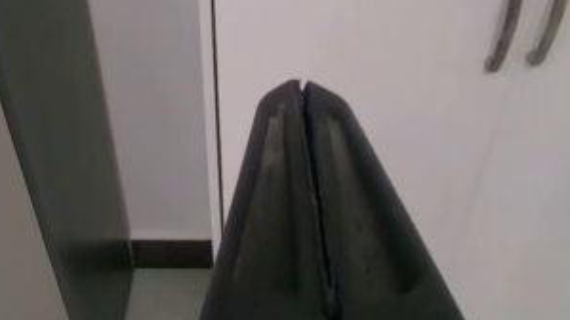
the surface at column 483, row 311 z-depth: 71.7 centimeters
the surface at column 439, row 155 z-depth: 55.5 centimeters
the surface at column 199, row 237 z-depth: 100.4 centimeters
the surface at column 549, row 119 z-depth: 53.0 centimeters
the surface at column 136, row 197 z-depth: 94.2 centimeters
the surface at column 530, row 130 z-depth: 53.7 centimeters
